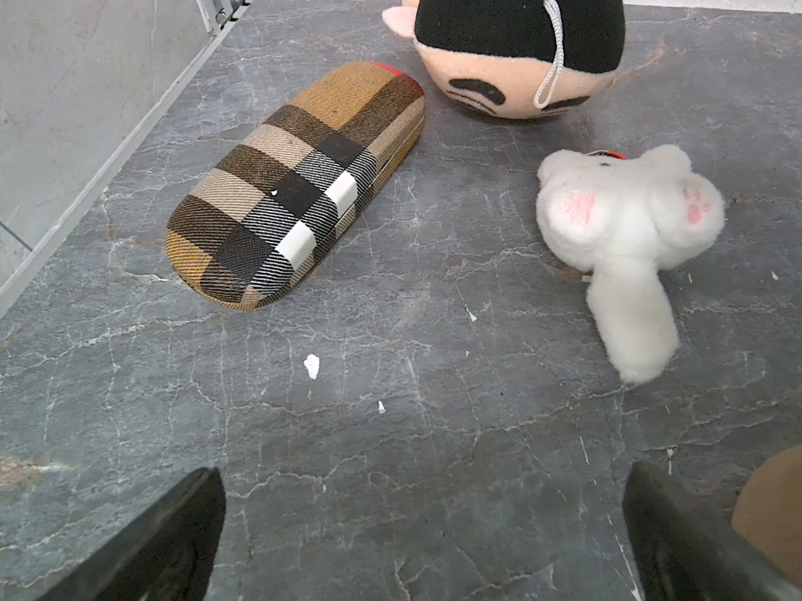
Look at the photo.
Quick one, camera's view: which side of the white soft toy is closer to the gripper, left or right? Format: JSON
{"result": "left"}
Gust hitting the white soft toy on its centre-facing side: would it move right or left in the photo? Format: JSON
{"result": "right"}
